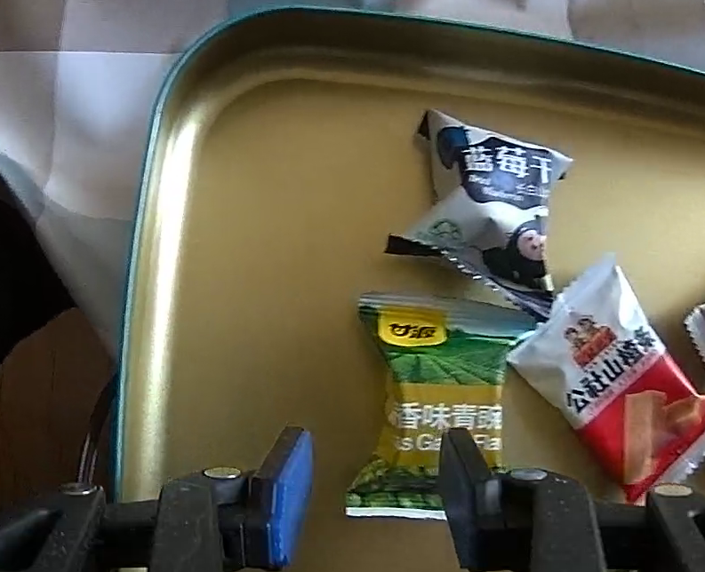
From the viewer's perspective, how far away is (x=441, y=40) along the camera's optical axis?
19.0 centimetres

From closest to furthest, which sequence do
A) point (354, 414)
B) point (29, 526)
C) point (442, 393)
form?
point (29, 526) → point (442, 393) → point (354, 414)

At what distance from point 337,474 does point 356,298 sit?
5.5 cm

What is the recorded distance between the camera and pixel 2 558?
0.256ft

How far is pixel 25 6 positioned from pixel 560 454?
0.256m

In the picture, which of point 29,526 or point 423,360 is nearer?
point 29,526

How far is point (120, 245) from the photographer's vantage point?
222mm

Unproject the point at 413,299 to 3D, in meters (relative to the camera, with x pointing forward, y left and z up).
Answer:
(0.190, -0.018, -0.004)

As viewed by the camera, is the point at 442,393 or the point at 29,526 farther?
the point at 442,393

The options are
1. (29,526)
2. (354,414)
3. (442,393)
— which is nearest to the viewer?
(29,526)

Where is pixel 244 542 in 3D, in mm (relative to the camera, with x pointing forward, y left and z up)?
(101, 18, -41)

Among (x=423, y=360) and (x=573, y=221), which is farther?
(x=573, y=221)

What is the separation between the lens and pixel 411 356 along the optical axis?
7.14 inches

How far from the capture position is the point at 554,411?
8.04 inches

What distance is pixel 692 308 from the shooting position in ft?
0.688

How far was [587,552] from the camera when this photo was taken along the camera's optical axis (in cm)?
7.5

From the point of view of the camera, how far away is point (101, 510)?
0.307 ft

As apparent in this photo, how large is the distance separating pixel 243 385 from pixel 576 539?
13.5 centimetres

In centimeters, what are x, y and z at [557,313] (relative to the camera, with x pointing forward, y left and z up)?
(20.0, -6.4, -0.8)

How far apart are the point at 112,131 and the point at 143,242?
0.246 ft

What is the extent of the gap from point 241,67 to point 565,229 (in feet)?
0.385

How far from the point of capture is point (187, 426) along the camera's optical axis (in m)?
0.194
